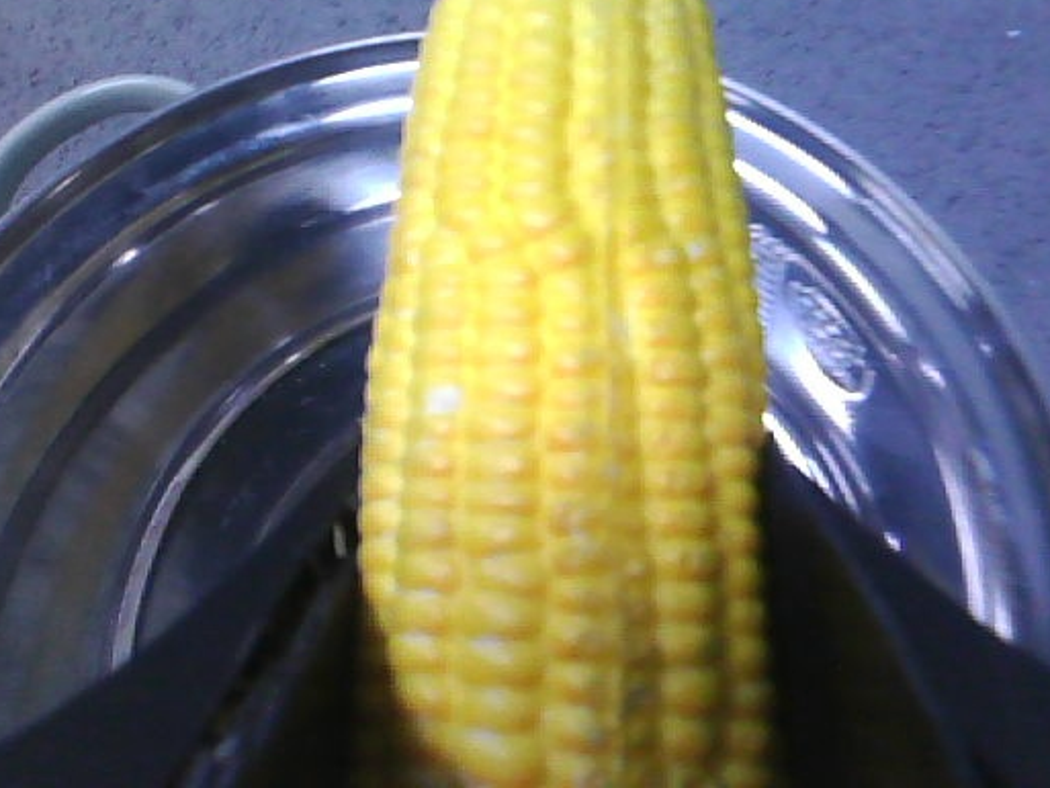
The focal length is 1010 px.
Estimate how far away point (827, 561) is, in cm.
8.5
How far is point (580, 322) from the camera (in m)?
0.091
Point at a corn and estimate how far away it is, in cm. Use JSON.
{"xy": [561, 541], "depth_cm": 8.4}
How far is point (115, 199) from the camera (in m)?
0.232
